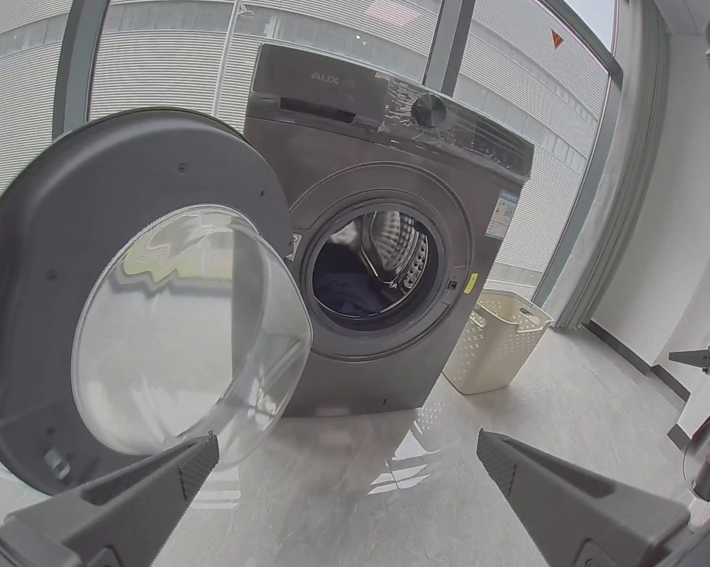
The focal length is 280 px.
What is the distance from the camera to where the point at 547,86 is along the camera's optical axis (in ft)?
3.944

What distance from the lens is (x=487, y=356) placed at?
0.895 m

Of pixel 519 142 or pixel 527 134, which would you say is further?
pixel 527 134

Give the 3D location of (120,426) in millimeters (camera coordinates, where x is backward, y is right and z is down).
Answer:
(-176, -209, 126)

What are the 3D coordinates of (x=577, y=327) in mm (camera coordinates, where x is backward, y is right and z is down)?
(-2046, 1990, 366)

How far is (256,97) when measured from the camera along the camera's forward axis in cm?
35.8

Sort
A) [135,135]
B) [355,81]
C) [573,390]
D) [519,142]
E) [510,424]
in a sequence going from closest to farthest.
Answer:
[135,135], [355,81], [519,142], [510,424], [573,390]

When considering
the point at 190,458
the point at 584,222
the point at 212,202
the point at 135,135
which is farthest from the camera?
the point at 584,222

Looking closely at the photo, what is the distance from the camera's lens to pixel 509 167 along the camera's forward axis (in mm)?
518

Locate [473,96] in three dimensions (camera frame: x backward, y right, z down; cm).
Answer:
(-113.8, 58.2, -91.5)

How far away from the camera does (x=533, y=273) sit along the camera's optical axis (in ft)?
6.283

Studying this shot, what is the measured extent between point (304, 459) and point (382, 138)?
29.02 inches

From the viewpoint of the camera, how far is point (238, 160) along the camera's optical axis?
9.91 inches

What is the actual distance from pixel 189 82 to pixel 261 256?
105.2 centimetres

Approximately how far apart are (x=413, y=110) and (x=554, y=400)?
1326 millimetres

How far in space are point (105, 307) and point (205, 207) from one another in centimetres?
12.4

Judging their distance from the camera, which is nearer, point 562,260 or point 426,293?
point 426,293

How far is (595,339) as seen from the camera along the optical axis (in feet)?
6.275

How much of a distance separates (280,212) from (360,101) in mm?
226

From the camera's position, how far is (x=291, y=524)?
17.83 inches

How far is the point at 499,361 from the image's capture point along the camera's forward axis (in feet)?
3.051

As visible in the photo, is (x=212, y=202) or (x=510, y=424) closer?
(x=212, y=202)

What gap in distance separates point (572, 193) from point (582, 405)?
144.1cm
